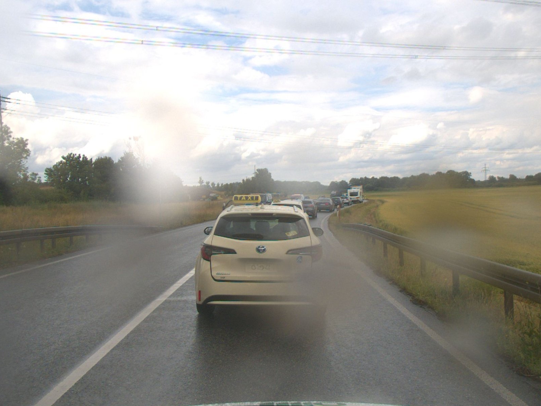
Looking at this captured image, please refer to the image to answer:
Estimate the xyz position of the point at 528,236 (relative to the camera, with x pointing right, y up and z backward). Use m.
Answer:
(13.51, -1.67, -28.52)

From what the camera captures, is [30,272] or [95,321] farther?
[30,272]

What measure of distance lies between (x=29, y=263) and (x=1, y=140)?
72.9m

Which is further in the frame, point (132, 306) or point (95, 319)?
point (132, 306)

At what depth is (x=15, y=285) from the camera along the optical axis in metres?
10.0

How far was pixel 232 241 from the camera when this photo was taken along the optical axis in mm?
6459

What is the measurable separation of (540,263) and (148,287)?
14.2 m

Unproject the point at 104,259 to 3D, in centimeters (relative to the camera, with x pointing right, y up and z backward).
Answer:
(-425, -137, -1400)

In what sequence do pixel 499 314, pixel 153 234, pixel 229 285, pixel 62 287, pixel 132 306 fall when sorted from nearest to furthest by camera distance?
pixel 229 285, pixel 499 314, pixel 132 306, pixel 62 287, pixel 153 234

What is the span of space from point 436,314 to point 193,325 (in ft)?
11.3

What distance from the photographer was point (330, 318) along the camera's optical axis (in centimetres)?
651

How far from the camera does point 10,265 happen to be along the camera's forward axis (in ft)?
41.3

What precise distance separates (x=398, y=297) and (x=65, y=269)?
7448 mm

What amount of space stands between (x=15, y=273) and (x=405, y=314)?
8.17 metres

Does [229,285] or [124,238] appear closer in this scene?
[229,285]

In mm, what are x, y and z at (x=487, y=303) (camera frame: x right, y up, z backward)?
(3065, -1358, -7707)

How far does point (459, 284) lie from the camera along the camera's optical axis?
8.66 metres

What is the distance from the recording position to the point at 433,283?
9.48 meters

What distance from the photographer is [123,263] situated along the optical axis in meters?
13.3

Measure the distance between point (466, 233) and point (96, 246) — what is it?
22365 millimetres

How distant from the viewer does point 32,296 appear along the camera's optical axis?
28.5ft

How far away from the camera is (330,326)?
258 inches

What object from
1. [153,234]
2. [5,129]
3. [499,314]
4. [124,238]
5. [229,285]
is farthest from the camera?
[5,129]
